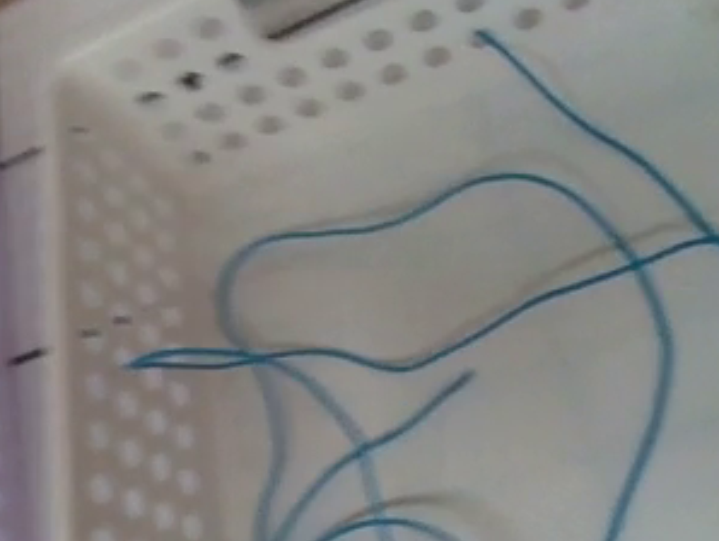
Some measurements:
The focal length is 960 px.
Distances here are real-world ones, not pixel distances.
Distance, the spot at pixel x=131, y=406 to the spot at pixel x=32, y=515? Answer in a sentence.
The vector from the spot at pixel x=131, y=406 to the spot at pixel x=32, y=515 has a length of 8.7 cm.
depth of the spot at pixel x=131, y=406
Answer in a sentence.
Measured from the camera, the spot at pixel x=131, y=406 is 26.5 cm away.
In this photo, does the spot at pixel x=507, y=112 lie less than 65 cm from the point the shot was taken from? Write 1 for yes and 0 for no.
1
